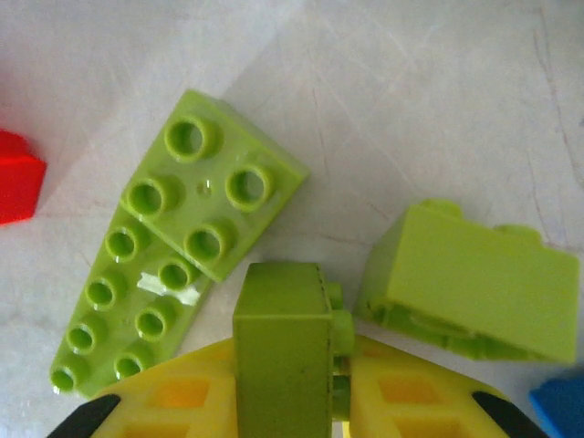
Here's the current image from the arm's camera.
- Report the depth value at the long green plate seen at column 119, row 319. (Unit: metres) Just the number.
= 0.099
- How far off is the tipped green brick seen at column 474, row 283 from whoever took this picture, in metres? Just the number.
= 0.061
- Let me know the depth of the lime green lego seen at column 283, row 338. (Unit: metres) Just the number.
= 0.069
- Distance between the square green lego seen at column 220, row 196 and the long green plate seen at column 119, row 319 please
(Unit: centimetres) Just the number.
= 5.1
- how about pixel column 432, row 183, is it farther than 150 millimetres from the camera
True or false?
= False.
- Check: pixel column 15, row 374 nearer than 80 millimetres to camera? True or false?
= False.
